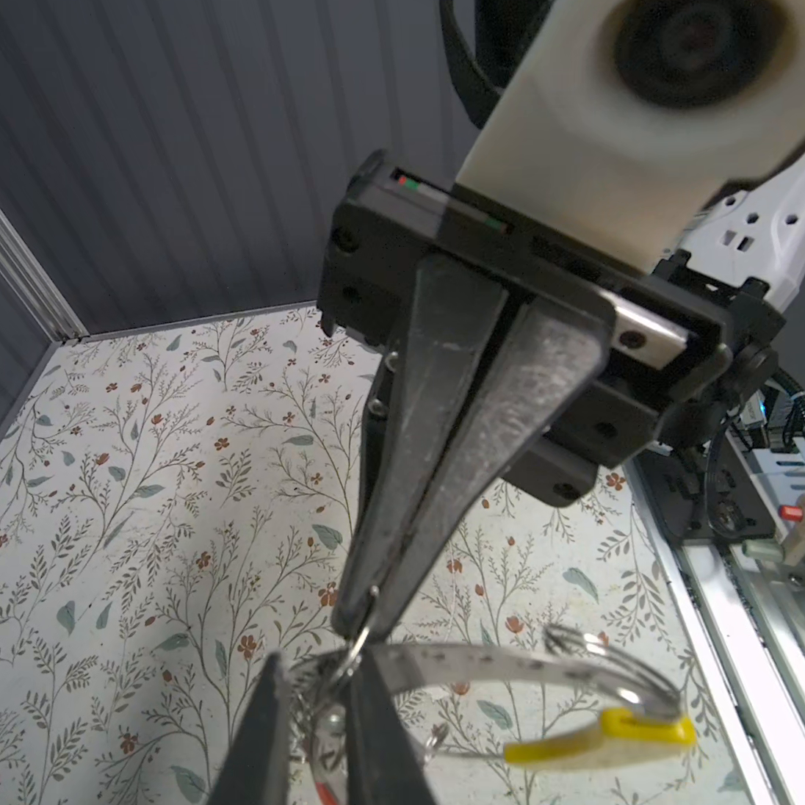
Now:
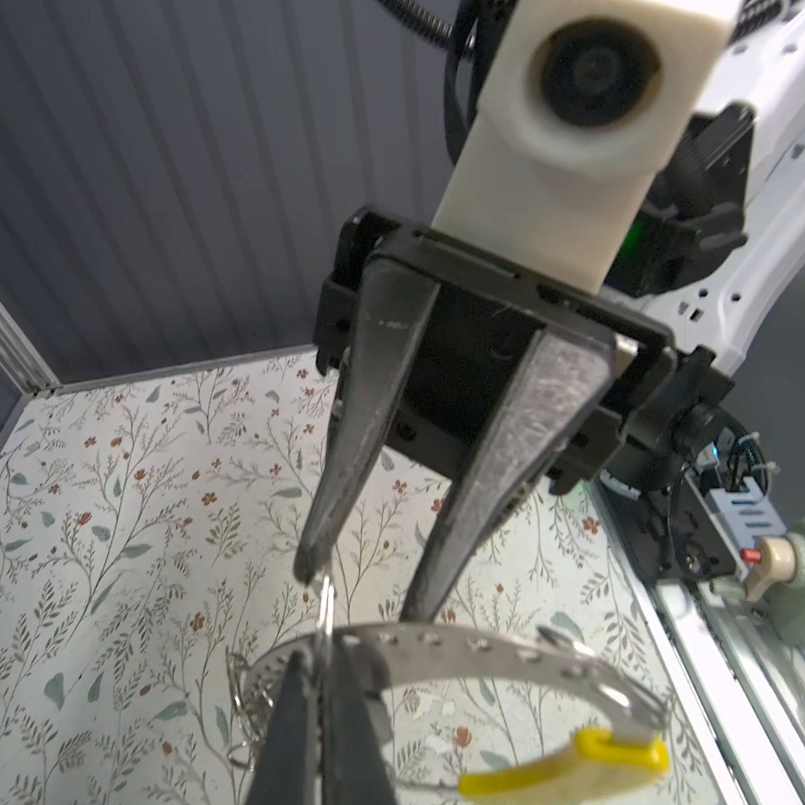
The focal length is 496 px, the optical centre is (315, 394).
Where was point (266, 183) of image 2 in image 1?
[287, 122]
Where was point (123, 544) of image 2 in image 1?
[136, 484]
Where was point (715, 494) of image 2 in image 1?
[758, 454]
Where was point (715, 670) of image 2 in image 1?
[741, 636]
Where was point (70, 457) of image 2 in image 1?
[92, 402]
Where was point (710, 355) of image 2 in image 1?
[762, 288]
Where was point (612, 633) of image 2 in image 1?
[630, 592]
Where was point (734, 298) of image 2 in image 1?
[790, 221]
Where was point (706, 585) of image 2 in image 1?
[739, 547]
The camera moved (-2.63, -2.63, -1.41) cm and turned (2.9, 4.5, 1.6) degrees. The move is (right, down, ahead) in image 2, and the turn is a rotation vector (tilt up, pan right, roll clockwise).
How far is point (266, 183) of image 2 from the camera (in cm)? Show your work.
Same point in image 1: (287, 122)
Lens distortion: small, but non-square pixels can throw off triangulation
Depth ≈ 60.0 cm
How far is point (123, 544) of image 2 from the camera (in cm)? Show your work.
Same point in image 1: (136, 484)
Lens distortion: small, but non-square pixels can throw off triangulation
Depth ≈ 53.4 cm
